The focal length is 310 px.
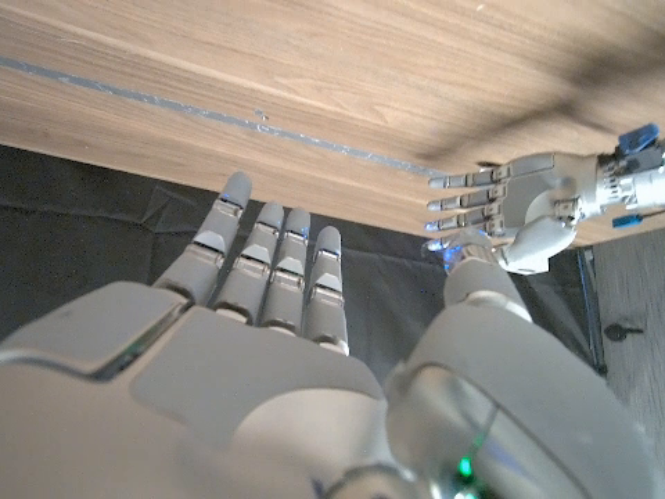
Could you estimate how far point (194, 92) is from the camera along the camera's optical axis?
401 mm

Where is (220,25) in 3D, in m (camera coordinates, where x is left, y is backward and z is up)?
(0.115, -0.315, 0.211)

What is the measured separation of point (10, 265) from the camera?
21.60 inches

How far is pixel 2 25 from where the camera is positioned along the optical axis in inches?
12.71

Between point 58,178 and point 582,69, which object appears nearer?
point 582,69

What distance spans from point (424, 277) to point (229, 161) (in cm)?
53.0

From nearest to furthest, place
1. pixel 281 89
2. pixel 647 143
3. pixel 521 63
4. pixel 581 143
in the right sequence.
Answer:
1. pixel 647 143
2. pixel 521 63
3. pixel 281 89
4. pixel 581 143

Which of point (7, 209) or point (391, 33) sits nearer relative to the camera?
point (391, 33)

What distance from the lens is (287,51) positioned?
0.340 meters

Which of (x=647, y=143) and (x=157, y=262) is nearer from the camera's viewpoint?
(x=647, y=143)

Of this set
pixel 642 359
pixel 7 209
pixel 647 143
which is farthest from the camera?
pixel 642 359

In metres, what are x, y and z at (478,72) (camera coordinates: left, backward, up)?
(-0.156, -0.352, 0.176)

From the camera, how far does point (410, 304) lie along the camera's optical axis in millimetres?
768

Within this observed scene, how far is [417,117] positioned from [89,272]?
654 mm

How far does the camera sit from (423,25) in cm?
30.7

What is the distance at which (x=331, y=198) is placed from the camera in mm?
661

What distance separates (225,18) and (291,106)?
0.125 metres

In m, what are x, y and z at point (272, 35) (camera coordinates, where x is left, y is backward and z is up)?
(0.064, -0.322, 0.205)

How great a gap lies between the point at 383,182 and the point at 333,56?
266 millimetres

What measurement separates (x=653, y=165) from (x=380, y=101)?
0.266m

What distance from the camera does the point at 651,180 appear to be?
0.994 feet

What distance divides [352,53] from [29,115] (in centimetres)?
52.1

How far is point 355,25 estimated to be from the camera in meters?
0.309
